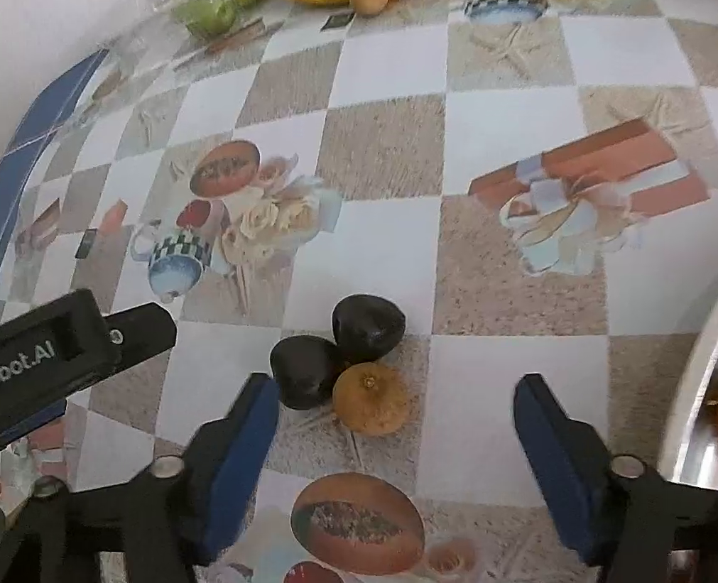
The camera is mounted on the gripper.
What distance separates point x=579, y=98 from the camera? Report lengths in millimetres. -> 171
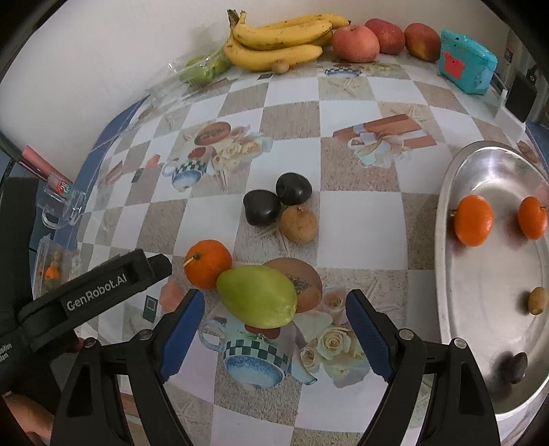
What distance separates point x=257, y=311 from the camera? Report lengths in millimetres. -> 113
